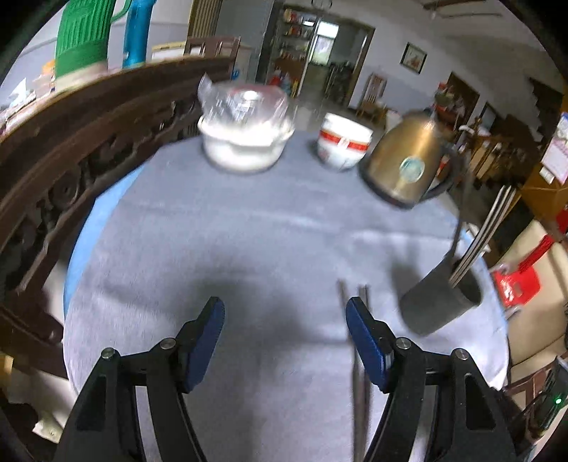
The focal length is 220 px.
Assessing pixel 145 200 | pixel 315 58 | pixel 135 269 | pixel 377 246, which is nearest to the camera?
pixel 135 269

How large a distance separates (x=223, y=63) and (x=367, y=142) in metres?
0.562

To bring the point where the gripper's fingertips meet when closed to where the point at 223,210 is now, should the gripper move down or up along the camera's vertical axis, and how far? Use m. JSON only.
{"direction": "up", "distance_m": 0.085}

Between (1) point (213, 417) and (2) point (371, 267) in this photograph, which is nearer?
(1) point (213, 417)

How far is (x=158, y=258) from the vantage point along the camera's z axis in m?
0.241

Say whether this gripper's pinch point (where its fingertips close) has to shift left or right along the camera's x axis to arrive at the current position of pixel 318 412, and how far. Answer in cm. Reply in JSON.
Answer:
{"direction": "right", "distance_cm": 3.6}

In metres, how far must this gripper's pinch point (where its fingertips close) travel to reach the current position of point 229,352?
0.112

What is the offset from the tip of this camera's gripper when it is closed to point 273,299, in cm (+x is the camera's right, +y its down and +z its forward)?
(-1.1, 2.9, 11.4)

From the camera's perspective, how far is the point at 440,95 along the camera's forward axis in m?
2.886

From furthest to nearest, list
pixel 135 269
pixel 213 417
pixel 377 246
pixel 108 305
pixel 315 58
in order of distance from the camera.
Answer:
pixel 315 58 > pixel 377 246 > pixel 135 269 > pixel 108 305 > pixel 213 417

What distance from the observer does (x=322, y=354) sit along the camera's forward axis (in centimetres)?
21.3

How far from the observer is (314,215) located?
35.5 centimetres

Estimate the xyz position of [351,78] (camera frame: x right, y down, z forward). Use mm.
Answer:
(1370, -3284, 3268)

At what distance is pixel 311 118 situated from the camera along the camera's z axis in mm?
2769

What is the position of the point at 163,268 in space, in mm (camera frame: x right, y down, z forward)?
(-145, 30, 235)

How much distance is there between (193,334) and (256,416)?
149mm

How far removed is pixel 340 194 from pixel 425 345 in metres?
0.314

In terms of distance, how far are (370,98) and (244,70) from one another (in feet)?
9.443

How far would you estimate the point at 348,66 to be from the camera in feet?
10.718

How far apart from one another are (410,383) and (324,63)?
16.692 feet

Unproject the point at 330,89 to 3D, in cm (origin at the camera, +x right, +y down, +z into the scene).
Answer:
(102.4, -332.5, 376.6)

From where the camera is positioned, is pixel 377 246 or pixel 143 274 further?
pixel 377 246

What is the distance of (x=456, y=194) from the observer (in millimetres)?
2183

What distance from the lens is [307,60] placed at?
3115 millimetres

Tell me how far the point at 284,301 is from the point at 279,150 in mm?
277

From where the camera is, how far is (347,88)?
141.77 inches

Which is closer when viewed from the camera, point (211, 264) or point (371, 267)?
point (211, 264)
